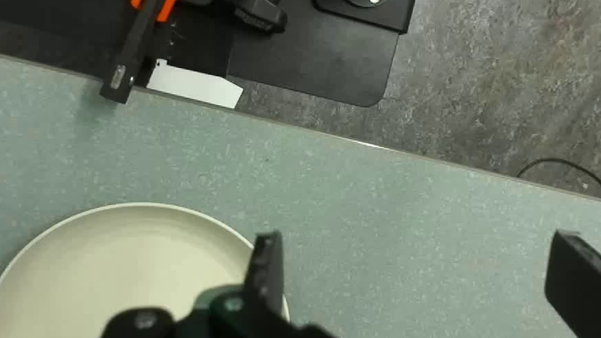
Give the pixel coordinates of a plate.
(108, 263)
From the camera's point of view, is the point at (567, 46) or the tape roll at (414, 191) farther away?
I can't spot any tape roll.
